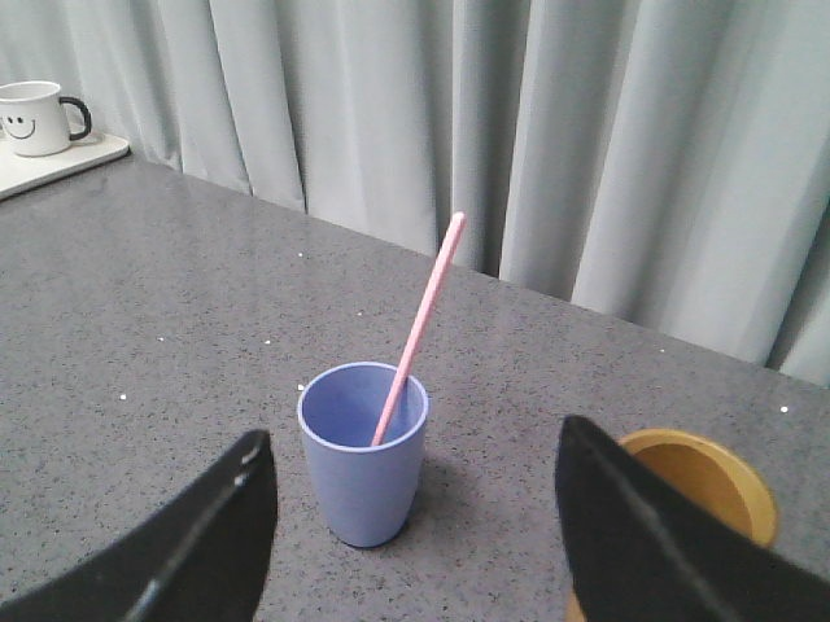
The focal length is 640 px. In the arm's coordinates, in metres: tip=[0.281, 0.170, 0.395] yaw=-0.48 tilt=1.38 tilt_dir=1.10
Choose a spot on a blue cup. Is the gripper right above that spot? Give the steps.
Blue cup: at (365, 485)
Spot straight below the gripper: below the image
Offset right in the image ~ -0.038 m
Offset up in the image ~ 0.177 m
Image right, in the arm's axes = (cos(yaw), sin(yaw)) = (cos(-0.48), sin(-0.48)) = (0.887, -0.462)
Image up, in the arm's axes = (-sin(yaw), cos(yaw)) = (0.462, 0.887)
Move = offset right * image right + offset up * image up = -0.038 * (0.887, -0.462) + 0.177 * (0.462, 0.887) = (0.048, 0.175) m
New position = tip + move = (0.281, 0.170) + (0.048, 0.175) = (0.329, 0.345) m
Distance to move = sqrt(0.048**2 + 0.175**2) = 0.181 m
Lined up (within 0.02 m)? 0.181 >= 0.02, so no
